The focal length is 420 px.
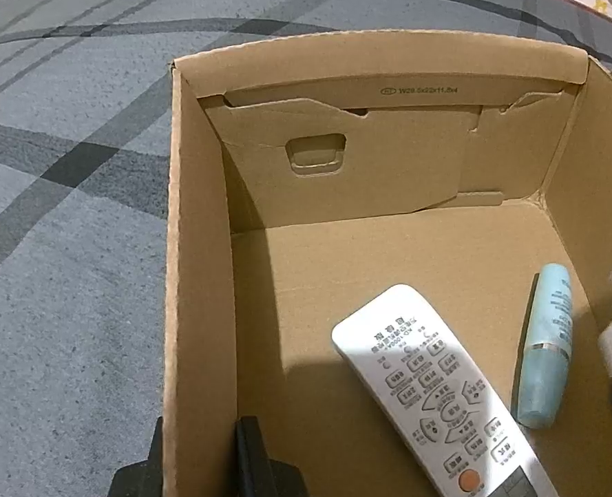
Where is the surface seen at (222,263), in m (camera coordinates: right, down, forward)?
(-0.029, 0.005, 0.146)

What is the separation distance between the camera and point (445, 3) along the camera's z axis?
561 millimetres

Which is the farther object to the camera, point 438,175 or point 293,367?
point 438,175

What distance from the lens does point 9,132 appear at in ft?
1.226

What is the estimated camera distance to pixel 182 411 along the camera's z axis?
3.27 inches

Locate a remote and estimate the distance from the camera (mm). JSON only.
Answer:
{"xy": [445, 425], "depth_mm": 161}

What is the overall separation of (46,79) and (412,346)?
1.785ft

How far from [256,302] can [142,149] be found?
7.26 inches

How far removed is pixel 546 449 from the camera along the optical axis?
0.541 ft

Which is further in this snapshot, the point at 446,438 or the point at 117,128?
the point at 117,128

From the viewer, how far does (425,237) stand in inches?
9.60

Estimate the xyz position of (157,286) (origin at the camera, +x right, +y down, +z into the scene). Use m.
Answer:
(-0.084, 0.021, 0.231)

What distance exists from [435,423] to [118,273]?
7.63 inches

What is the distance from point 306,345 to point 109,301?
116 millimetres

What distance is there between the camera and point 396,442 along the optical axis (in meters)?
0.173

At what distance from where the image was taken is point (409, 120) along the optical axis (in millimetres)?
202

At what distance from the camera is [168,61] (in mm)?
438

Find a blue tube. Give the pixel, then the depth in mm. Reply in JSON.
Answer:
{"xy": [545, 356], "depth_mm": 179}

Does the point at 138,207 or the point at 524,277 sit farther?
the point at 138,207
